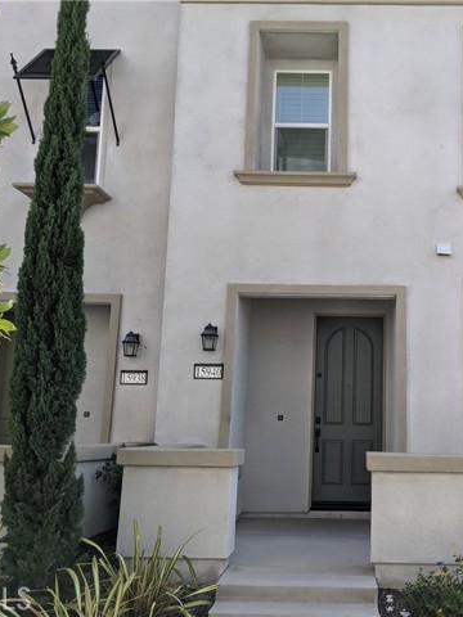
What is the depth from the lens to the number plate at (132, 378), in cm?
796.9
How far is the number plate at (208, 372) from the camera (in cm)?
733.8
